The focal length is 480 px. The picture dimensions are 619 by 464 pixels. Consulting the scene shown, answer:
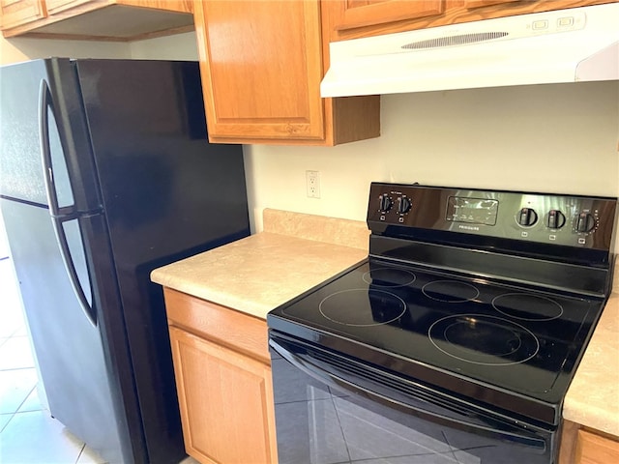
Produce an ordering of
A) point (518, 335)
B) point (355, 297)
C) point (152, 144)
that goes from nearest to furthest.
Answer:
point (518, 335), point (355, 297), point (152, 144)

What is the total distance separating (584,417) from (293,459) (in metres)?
0.81

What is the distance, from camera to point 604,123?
122 cm

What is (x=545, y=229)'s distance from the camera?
1.29 meters

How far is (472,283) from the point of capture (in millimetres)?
1404

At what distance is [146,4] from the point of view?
5.00 ft

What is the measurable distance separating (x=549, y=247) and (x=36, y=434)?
2.30 metres

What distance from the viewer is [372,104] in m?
1.55

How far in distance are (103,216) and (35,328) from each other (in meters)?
0.83

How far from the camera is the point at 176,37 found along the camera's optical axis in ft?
6.78

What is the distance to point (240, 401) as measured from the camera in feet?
4.99

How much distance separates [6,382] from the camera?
2.67 meters

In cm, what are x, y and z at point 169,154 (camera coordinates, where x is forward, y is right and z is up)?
(170, -50, 28)

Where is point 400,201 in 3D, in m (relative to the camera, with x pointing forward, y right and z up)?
(1.55, 0.30, 0.10)

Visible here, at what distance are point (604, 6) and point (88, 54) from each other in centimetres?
202

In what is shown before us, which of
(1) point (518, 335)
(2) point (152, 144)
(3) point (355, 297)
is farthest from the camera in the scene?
(2) point (152, 144)

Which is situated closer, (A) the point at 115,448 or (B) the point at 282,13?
(B) the point at 282,13

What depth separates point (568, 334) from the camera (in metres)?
1.07

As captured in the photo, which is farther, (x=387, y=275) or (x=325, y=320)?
(x=387, y=275)

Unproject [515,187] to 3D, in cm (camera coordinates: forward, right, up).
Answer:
(139, 60, 13)

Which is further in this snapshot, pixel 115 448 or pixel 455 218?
pixel 115 448

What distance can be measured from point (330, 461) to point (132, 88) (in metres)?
1.28

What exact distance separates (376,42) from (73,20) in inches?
47.4
